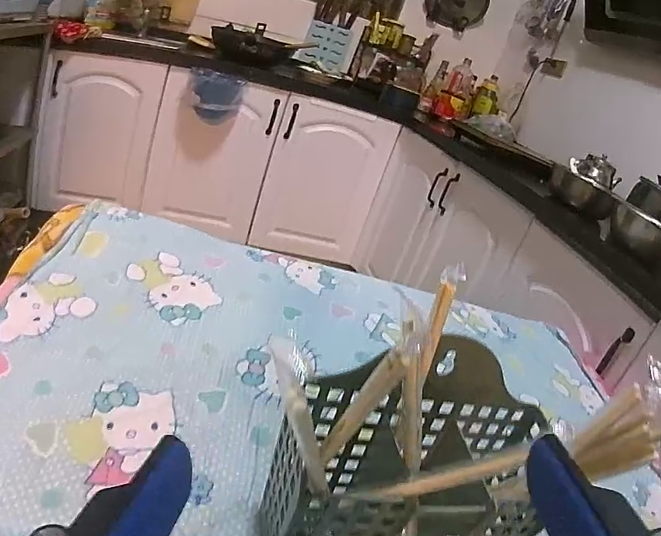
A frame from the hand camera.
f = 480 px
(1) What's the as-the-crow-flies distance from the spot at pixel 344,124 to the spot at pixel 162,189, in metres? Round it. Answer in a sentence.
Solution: distance from the spot at pixel 344,124 to the spot at pixel 162,189 is roughly 0.7 m
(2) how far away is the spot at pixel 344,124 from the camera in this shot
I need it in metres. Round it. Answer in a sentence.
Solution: The depth of the spot at pixel 344,124 is 1.6 m.
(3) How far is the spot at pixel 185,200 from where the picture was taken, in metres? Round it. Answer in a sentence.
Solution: The camera sees the spot at pixel 185,200 at a depth of 1.6 m.
